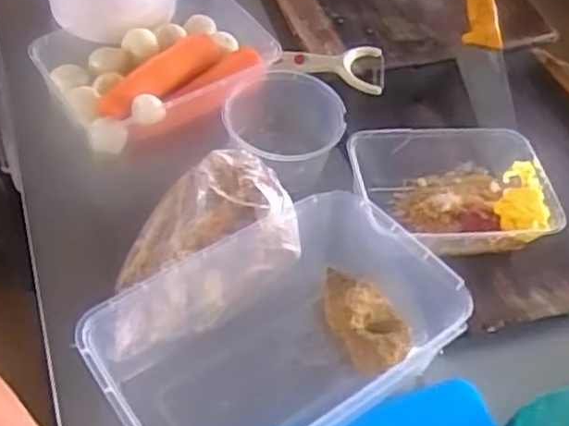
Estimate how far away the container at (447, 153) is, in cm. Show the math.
Opposite edges: (356, 192), (553, 188)
Actual size ≈ 17.9 cm
Apparent size = √((553 - 356)² + (192 - 188)²) = 197 px
Focal length ≈ 720 px
Distance from the camera = focal length × actual size / apparent size = 720 × 17.9 / 197 = 65.4 cm
